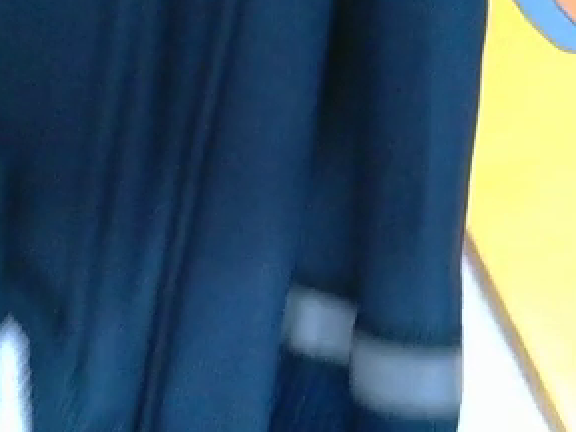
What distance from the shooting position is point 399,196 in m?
0.137

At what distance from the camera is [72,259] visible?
138 millimetres

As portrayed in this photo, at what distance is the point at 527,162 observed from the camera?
0.176 m

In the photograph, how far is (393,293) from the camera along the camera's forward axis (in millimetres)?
139

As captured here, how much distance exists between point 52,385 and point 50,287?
0.73 inches

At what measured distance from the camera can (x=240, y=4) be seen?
133 mm

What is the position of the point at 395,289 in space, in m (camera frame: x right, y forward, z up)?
(0.018, 0.139, -0.013)

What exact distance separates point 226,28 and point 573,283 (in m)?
0.099

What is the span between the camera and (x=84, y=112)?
134mm

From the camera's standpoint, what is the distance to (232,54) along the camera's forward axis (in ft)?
0.444

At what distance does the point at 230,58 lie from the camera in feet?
0.444

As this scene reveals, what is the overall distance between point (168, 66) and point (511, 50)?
78 mm

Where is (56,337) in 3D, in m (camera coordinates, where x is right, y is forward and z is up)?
(-0.042, 0.140, -0.022)

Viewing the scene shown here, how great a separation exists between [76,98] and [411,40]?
0.058m

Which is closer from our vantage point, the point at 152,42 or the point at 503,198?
the point at 152,42

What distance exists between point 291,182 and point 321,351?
1.40 inches

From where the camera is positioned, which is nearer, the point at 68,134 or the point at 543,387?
the point at 68,134

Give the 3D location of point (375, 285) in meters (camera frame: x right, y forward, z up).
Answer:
(0.015, 0.140, -0.012)

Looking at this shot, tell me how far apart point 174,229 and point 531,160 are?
0.083m

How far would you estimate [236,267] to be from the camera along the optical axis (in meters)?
0.144
